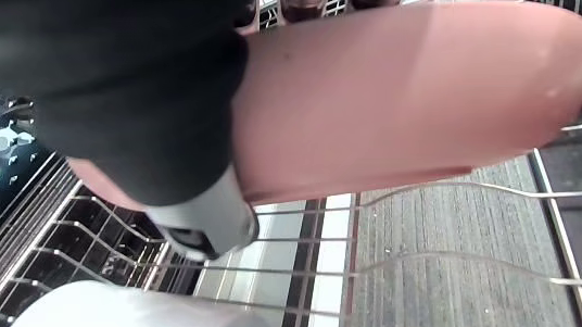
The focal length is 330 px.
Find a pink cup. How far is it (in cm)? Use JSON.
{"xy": [418, 97], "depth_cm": 7.9}
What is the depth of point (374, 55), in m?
0.08
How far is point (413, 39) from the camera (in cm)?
8.0
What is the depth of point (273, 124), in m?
0.08
